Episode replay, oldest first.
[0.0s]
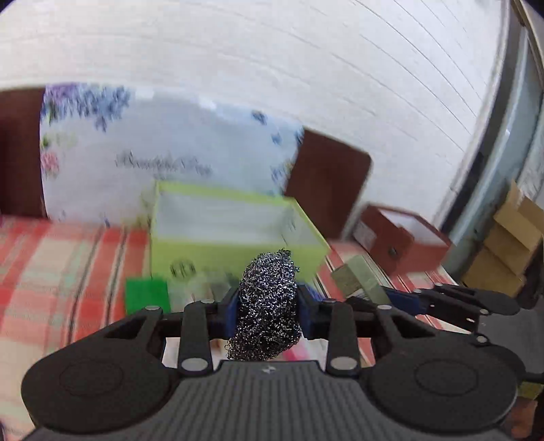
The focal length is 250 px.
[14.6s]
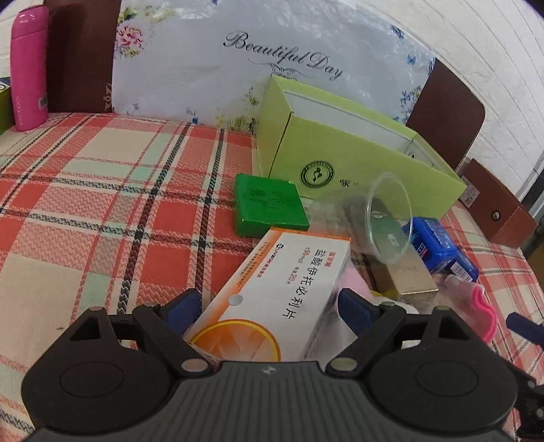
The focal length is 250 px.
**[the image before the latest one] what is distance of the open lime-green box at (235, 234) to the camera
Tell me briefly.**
Approximately 51.2 cm.

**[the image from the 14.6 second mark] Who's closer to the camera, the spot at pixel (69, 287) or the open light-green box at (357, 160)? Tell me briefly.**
The spot at pixel (69, 287), it seems.

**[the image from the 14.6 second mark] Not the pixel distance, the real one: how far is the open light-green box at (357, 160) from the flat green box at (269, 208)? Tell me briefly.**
Around 10.5 cm, point to point.

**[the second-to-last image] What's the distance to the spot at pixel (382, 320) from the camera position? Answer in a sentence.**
I'd estimate 8.3 cm.

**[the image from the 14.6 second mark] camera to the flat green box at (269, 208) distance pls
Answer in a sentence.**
Its depth is about 21.3 cm.

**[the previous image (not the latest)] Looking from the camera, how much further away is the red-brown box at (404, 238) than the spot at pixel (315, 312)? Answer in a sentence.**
It's 41.0 cm farther away.

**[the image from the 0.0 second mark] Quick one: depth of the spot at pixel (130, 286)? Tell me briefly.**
Maybe 29.5 cm.

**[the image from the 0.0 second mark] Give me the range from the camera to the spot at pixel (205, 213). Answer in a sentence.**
It's roughly 46.8 cm from the lens.

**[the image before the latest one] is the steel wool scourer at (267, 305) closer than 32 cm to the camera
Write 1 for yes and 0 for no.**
1

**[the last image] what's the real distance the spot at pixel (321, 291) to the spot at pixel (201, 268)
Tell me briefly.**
roughly 8.7 cm

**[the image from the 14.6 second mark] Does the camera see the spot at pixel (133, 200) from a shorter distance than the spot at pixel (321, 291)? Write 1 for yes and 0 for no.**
0

